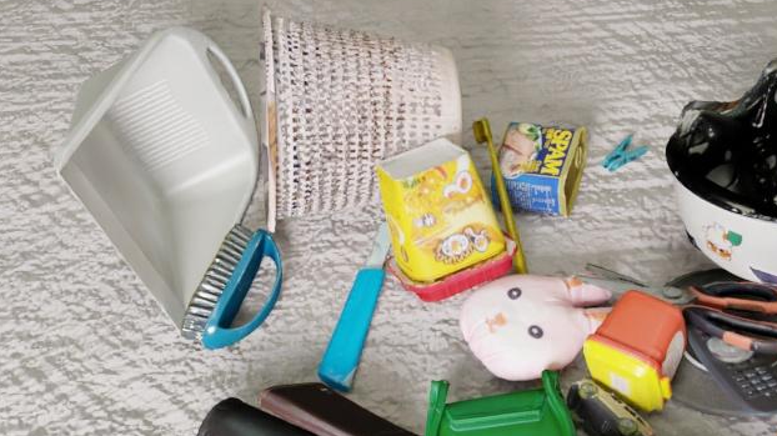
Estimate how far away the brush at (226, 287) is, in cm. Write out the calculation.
Edge pixels: (270, 234), (205, 348)
Real span parallel to the image plane ~ 12.8 cm
Apparent span = sqrt((270 - 205)**2 + (348 - 234)**2) = 131 px
Focal length ~ 1150 px
Depth = focal length * real span / apparent span = 1150 * 12.8 / 131 = 112.4 cm
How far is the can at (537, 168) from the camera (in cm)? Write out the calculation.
Edge pixels: (544, 125), (544, 214)
Real span parallel to the image plane ~ 9.4 cm
Apparent span = 214 - 125 = 89 px
Depth = focal length * real span / apparent span = 1150 * 9.4 / 89 = 121.5 cm
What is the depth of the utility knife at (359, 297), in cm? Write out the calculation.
Edge pixels: (386, 223), (331, 387)
Real span parallel to the image plane ~ 17.1 cm
Apparent span = sqrt((386 - 331)**2 + (387 - 223)**2) = 173 px
Depth = focal length * real span / apparent span = 1150 * 17.1 / 173 = 113.7 cm
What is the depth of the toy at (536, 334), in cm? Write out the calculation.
Edge pixels: (460, 311), (608, 311)
Real span parallel to the image plane ~ 14.0 cm
Apparent span = 608 - 460 = 148 px
Depth = focal length * real span / apparent span = 1150 * 14.0 / 148 = 108.8 cm
